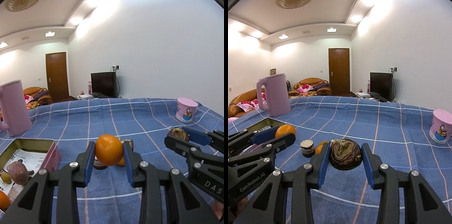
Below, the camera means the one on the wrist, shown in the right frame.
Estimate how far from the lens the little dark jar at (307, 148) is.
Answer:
around 21.9 cm
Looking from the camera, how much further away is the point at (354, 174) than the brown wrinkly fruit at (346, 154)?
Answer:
around 7.3 cm
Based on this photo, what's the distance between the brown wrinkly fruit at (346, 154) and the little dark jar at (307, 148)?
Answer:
around 14.6 cm
